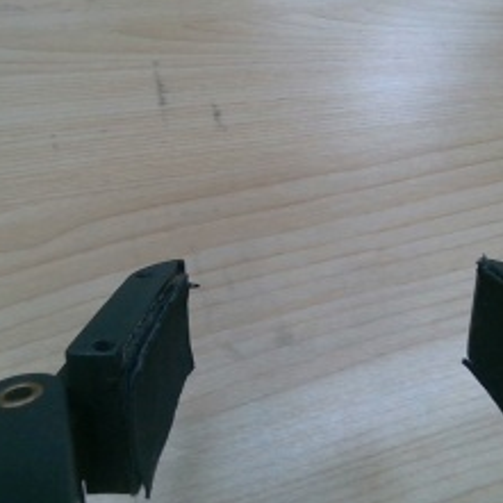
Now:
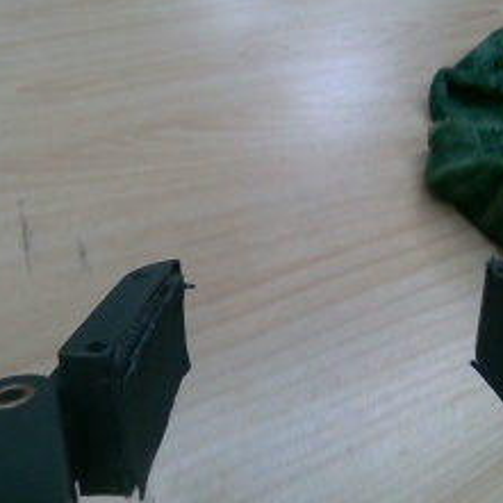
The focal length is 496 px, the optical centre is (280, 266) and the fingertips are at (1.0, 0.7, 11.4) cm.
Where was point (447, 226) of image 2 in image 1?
out of view
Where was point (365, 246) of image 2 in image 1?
[500, 141]
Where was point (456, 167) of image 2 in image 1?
out of view
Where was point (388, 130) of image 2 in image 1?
out of view
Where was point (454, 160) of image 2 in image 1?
out of view
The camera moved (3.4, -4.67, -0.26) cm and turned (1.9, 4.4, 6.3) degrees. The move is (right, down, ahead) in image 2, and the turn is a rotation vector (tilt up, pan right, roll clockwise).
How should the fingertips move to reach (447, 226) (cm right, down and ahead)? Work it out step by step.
Same point in image 1: out of view, so can't triangulate
Estimated depth ≈ 23.3 cm
Right of the camera = (x - centre x) * depth / focal length = (447 - 280) * 23.3 / 496 = 7.8 cm
Down from the camera = (y - centre y) * depth / focal length = (226 - 266) * 23.3 / 496 = -1.9 cm
Offset = (right, down, depth) - fingertips = (7.8, -1.9, 23.3) - (1.0, 0.7, 11.4) = (6.8, -2.6, 11.9) cm
Between the fingers? no
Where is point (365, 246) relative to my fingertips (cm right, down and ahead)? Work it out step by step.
Same point in image 1: (500, 141)
Lens distortion: small
With the camera's turn undone = (500, 141) rotated by (-1.9, -4.4, -6.3) degrees = (441, 141)
Disparity in y = 141 - 246 = -105 px
Pixels from centre = 141 - 266 = -125 px
Depth = (focal length * move down - pixels from centre * move ahead) / disparity = (496 * (-4.67) - (-125) * (-0.26)) / (-105) = (-2316.32 - 32.5) / (-105) = -2348.82 / (-105) = 22.4 cm
Right of the camera = (x - centre x) * depth / focal length = (365 - 280) * 22.4 / 496 = 3.8 cm
Down from the camera = (y - centre y) * depth / focal length = (246 - 266) * 22.4 / 496 = -0.9 cm
Offset = (right, down, depth) - fingertips = (3.8, -0.9, 22.4) - (1.0, 0.7, 11.4) = (2.8, -1.6, 11.0) cm
Between the fingers? no
